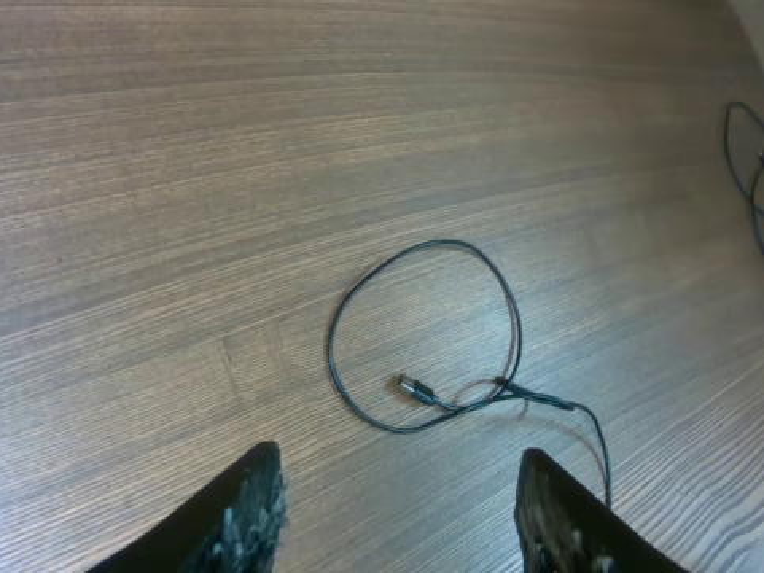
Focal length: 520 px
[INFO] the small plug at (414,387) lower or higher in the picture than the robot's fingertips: higher
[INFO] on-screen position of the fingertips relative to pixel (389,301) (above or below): below
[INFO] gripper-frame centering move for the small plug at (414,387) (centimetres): right by 1, down by 16
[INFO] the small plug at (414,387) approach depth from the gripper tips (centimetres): 24
